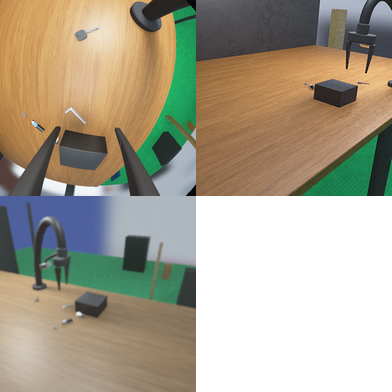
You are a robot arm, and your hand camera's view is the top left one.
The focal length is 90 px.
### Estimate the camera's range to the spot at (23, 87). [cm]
~17.7 centimetres.

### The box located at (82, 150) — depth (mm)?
~181 millimetres.

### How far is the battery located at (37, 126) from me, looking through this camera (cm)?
~21.0 centimetres.

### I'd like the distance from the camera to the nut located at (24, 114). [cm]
~19.9 centimetres.

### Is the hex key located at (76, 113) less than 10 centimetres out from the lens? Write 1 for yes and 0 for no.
0

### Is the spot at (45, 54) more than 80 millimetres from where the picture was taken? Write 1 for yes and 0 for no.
1

